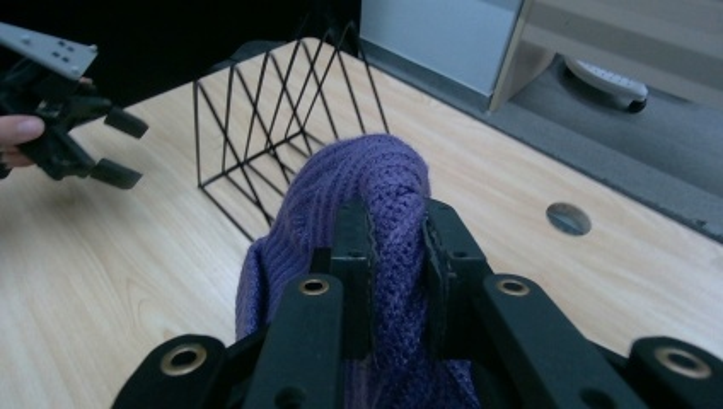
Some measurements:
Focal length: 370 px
Does the gap between the lens and pixel (338, 86) exceed 0.3 meters?
A: No B: Yes
B

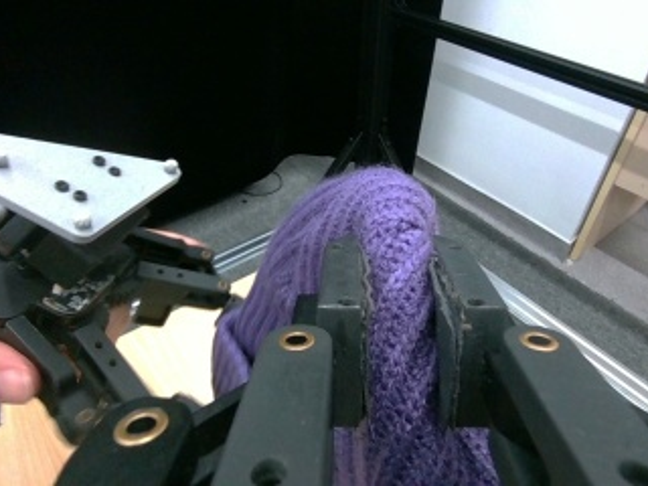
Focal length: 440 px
Does the gap between the lens and pixel (57, 403) exceed 0.4 meters?
A: Yes B: No
B

